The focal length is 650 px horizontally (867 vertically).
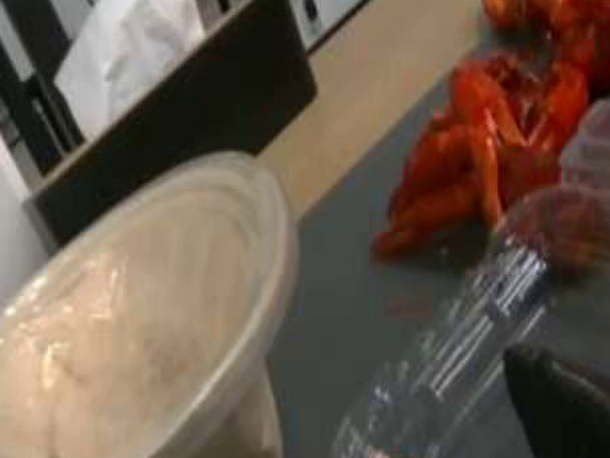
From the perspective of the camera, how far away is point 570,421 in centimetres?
10.9

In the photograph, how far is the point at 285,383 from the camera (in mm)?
305

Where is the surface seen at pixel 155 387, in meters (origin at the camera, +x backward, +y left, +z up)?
(-0.291, 0.069, -0.055)

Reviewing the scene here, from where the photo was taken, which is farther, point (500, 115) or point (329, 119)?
point (329, 119)

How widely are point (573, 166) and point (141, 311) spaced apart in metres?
0.191

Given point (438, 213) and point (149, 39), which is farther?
point (149, 39)

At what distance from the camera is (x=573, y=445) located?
10.8 centimetres

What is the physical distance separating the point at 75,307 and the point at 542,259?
0.695ft

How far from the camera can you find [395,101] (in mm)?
520

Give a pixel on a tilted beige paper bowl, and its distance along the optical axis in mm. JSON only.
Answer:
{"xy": [137, 382], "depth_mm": 294}

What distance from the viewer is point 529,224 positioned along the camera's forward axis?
0.268 meters

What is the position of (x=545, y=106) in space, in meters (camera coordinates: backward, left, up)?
(-0.322, -0.103, 0.039)

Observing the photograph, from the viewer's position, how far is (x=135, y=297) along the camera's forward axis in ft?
1.057

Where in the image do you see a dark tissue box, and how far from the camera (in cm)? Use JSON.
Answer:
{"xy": [177, 107], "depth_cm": 48.7}

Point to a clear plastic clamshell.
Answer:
(472, 409)

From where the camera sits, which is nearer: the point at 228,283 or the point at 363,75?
the point at 228,283

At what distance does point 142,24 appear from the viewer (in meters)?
0.531

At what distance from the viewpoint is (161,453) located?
176mm

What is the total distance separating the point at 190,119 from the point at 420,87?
16.9 centimetres

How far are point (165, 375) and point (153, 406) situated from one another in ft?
0.043
